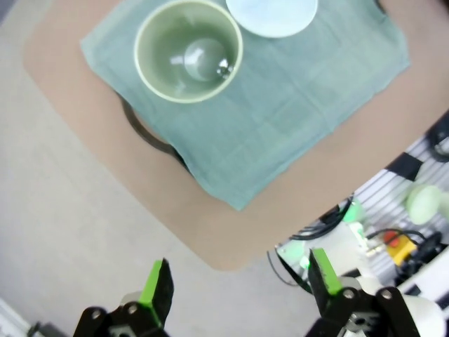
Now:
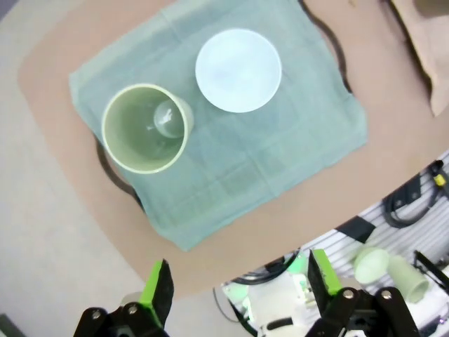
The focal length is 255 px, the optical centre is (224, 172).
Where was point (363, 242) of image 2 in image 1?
[413, 180]
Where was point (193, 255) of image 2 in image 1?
[248, 213]
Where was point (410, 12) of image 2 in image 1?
out of view
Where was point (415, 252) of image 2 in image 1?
out of view
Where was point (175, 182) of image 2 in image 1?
[218, 131]
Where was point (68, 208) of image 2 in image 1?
[97, 202]
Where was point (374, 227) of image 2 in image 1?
[421, 163]
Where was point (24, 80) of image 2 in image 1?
[30, 60]
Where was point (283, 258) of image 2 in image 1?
[337, 206]
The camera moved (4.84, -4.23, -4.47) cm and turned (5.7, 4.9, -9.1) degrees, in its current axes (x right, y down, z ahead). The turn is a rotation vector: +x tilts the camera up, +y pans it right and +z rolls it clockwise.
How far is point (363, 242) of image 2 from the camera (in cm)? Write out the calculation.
Match in image 1: (413, 180)
Lens distortion: too large to triangulate
Estimated depth ≈ 61.1 cm
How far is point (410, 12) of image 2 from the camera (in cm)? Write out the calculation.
Match in image 1: out of view, so can't triangulate
Estimated depth ≈ 32.3 cm
